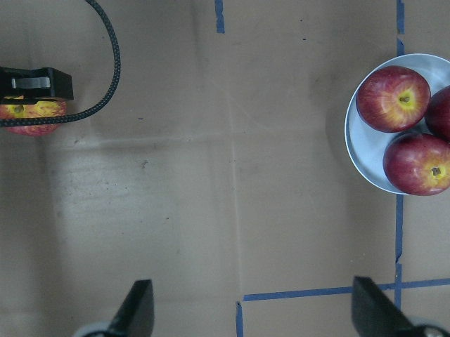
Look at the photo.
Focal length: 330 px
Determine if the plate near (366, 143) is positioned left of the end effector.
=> No
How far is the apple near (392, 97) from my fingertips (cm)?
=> Roughly 30.7 cm
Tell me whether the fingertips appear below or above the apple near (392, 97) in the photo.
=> Below
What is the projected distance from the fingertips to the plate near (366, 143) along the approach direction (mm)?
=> Roughly 288 mm
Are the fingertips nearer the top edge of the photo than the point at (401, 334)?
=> Yes
